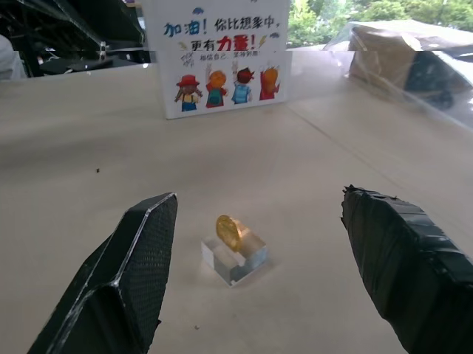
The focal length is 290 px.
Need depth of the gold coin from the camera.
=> Approximately 0.17 m.
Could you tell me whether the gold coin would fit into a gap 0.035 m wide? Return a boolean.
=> true
